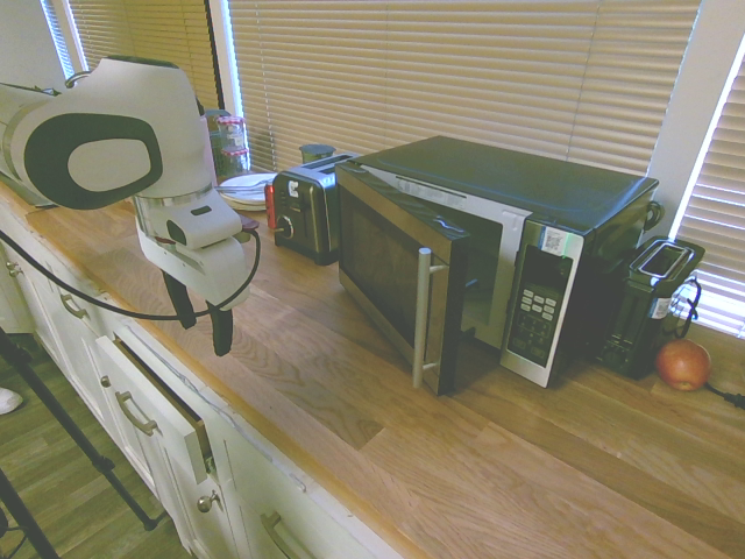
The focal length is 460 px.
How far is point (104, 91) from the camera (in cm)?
41.0
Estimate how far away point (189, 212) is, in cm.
48.8
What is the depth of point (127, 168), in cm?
41.9
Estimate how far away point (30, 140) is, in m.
0.38
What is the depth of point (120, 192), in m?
0.42
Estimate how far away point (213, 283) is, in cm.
49.3
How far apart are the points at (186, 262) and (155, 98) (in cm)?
18.0
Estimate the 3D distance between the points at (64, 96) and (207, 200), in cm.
15.6
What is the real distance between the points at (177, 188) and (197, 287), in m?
0.12
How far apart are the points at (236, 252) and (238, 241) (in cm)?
1.3
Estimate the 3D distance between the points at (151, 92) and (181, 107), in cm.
3.0
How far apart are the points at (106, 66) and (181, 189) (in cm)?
12.5
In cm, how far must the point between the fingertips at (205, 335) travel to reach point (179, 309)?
5.1
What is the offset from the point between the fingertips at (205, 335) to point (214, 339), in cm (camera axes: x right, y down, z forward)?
2.9, -0.1, -4.6
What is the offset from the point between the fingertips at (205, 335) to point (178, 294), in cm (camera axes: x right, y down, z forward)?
-3.3, -5.8, -0.9
